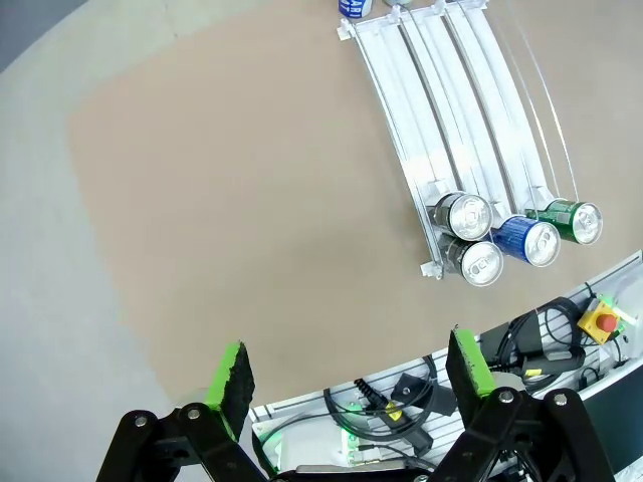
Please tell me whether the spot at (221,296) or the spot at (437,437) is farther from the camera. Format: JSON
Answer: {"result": "spot at (437,437)"}
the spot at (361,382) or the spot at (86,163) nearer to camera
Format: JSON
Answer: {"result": "spot at (86,163)"}
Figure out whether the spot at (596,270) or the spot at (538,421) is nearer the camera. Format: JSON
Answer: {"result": "spot at (538,421)"}
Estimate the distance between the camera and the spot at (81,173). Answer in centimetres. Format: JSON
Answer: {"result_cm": 51}
